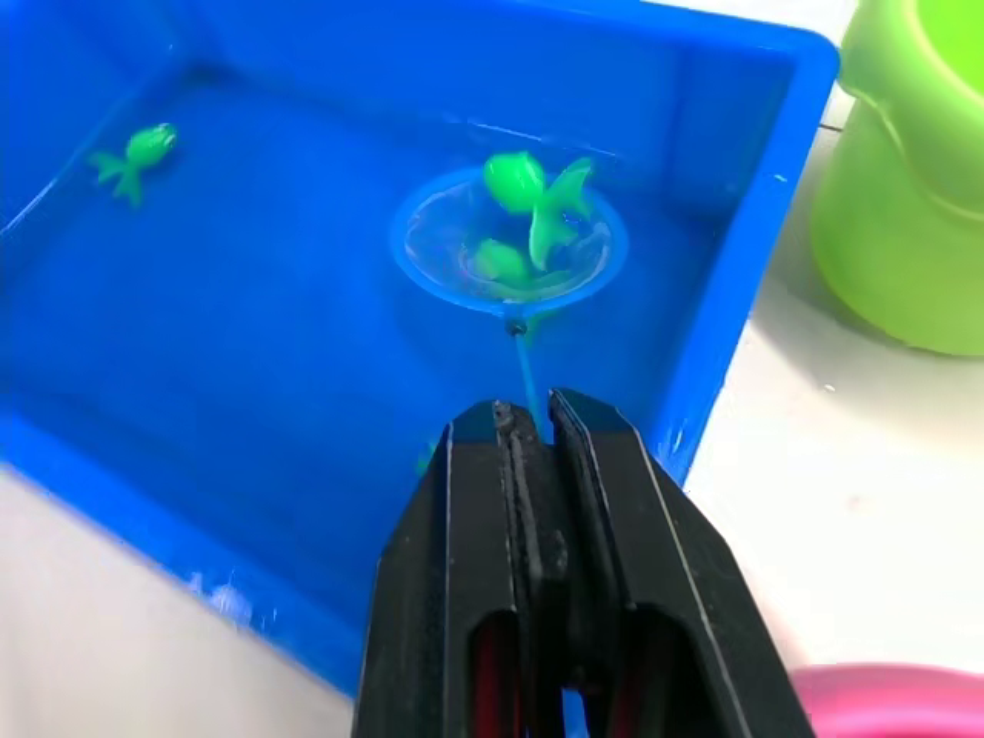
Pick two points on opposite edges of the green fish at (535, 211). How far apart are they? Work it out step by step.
Actual span ≈ 3.1 cm
Edge pixels: (534, 264), (537, 162)
Span in pixels = √((537 − 534)² + (264 − 162)²) = 102 px
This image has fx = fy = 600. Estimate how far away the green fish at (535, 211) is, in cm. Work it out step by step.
Distance from the camera = focal length × actual span ÷ span in pixels = 600 × 3.1 ÷ 102 = 18.2 cm
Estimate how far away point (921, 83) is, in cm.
13.1
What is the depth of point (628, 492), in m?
0.064
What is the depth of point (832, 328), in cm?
19.9
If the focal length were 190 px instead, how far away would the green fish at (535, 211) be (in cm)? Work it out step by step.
Distance from the camera = focal length × actual span ÷ span in pixels = 190 × 3.1 ÷ 102 = 5.8 cm
